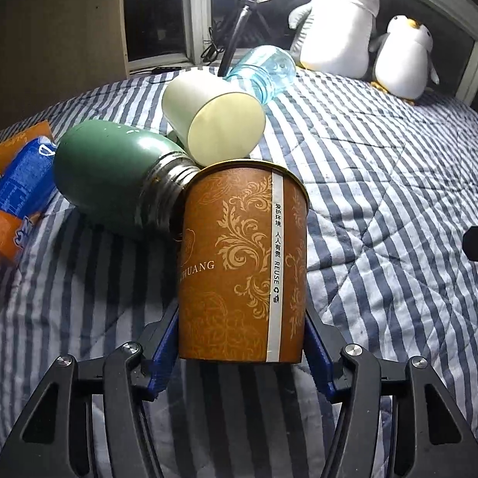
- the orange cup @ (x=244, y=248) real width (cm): 5.5
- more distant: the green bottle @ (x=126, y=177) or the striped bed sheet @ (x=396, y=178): striped bed sheet
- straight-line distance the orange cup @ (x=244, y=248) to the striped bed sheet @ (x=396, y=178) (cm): 22.1
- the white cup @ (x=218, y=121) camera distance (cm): 17.1
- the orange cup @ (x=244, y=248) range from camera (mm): 91
